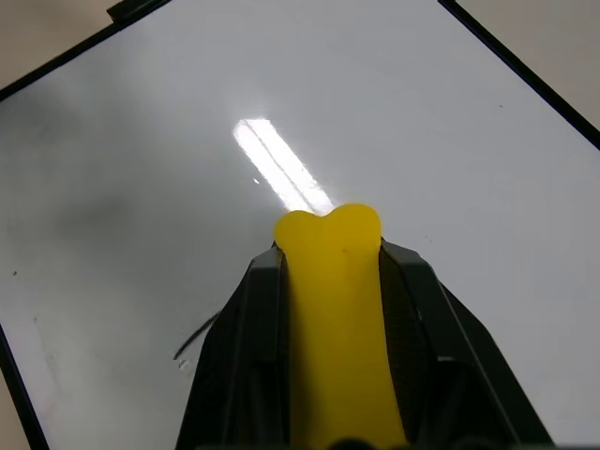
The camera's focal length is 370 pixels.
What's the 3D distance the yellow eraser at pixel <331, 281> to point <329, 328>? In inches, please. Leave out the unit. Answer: 0.4
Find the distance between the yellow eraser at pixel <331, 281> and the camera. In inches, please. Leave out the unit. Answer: 3.6
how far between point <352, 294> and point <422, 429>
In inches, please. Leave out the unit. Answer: 1.3
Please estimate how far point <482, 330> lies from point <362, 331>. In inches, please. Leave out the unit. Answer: 1.1
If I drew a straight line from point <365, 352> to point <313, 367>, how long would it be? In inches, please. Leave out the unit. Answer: 0.5
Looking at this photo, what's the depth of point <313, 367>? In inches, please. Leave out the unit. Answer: 3.3
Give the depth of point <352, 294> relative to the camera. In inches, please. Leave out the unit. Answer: 3.5
